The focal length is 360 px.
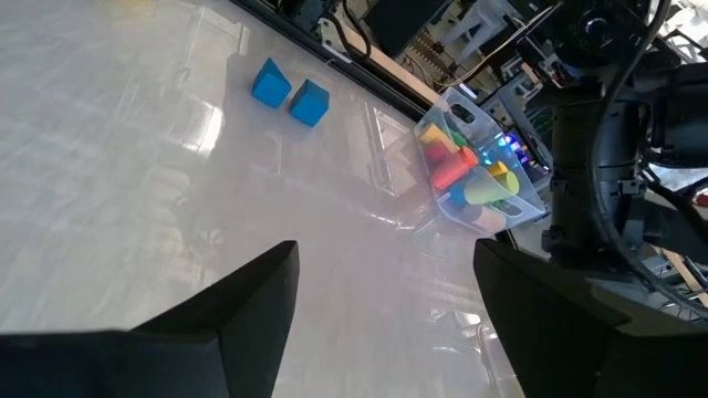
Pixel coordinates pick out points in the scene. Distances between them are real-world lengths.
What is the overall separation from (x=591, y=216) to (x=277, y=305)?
269 millimetres

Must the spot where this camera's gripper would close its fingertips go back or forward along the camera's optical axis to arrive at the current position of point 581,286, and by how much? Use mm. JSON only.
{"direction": "back", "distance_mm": 37}

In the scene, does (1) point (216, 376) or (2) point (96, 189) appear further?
(2) point (96, 189)

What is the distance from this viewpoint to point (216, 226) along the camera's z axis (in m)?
0.24

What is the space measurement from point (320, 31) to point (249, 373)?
1.602 feet

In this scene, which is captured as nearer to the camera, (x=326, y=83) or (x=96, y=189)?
(x=96, y=189)

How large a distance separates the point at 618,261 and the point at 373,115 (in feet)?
1.12

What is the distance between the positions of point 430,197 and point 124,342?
456mm

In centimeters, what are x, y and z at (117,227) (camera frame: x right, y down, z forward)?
(-13.2, 1.6, 20.0)

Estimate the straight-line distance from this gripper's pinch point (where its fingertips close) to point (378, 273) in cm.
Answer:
21.9

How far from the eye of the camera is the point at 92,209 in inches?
7.73

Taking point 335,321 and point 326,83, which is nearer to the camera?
point 335,321

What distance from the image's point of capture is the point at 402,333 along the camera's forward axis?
0.30 metres

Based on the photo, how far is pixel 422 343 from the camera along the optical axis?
307 millimetres

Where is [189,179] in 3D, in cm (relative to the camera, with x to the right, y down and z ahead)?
(-11.3, -1.3, 24.9)

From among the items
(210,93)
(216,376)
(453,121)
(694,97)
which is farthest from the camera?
(453,121)

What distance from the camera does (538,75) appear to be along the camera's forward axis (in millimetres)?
3408

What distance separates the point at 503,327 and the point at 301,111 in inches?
12.52

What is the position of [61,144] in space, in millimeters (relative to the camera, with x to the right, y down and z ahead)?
(-168, -31, 205)

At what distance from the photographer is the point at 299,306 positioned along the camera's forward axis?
0.25m

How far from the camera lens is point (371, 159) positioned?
0.43m

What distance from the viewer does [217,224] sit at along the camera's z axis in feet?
0.80

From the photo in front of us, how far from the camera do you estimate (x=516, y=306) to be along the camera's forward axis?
84mm

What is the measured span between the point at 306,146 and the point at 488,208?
9.88 inches

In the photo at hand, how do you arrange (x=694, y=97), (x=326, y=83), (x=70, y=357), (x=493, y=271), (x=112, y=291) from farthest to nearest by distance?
1. (x=326, y=83)
2. (x=694, y=97)
3. (x=112, y=291)
4. (x=493, y=271)
5. (x=70, y=357)

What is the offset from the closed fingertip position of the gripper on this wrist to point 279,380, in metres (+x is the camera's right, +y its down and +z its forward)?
(-0.054, 0.089, 0.101)

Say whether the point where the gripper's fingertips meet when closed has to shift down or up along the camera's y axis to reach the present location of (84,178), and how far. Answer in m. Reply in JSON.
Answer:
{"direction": "up", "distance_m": 0.030}
